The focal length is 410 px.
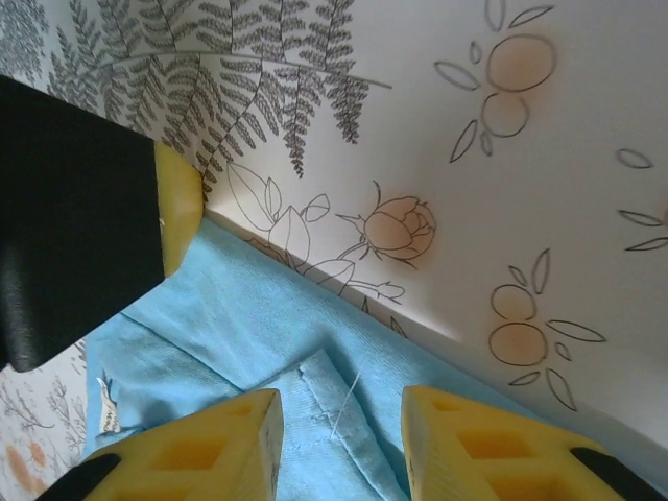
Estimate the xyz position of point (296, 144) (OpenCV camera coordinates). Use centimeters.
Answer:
(-1.1, -3.0, 11.4)

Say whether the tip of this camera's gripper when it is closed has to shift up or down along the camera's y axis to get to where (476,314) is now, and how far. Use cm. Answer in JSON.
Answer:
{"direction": "up", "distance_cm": 2.0}

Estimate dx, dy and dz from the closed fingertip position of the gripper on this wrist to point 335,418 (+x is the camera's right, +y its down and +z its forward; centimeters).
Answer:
(-0.2, 1.1, 2.0)

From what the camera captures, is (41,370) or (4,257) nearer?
(4,257)

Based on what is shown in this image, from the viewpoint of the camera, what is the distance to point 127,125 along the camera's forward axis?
15.2cm

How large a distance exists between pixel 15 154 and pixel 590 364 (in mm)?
123

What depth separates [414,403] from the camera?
8.0 cm

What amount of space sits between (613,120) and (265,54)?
0.086 m

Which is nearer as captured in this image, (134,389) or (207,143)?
(207,143)

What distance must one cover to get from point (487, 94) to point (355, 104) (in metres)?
0.032

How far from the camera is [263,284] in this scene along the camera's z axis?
4.89 inches

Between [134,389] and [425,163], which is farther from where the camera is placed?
[134,389]

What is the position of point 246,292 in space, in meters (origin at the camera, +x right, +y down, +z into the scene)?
(-0.028, 0.013, 0.128)

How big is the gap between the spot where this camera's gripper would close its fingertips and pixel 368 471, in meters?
0.031

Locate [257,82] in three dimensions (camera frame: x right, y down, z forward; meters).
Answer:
(-0.023, -0.048, 0.116)

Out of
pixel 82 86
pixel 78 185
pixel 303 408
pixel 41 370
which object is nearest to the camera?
pixel 78 185

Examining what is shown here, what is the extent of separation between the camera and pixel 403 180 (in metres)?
0.100

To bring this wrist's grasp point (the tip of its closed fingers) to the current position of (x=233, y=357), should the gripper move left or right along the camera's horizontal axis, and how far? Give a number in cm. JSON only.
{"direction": "left", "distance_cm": 3.6}

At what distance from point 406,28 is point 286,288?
7.5cm

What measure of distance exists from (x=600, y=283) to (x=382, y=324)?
53 millimetres

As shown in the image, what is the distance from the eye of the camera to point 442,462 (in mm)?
62

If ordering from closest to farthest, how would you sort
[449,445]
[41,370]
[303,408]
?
[449,445] < [303,408] < [41,370]

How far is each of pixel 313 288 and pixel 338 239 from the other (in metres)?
0.017

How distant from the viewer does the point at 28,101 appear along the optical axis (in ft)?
0.248

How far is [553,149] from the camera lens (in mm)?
82

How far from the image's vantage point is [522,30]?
80mm

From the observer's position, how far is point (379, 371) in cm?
10.9
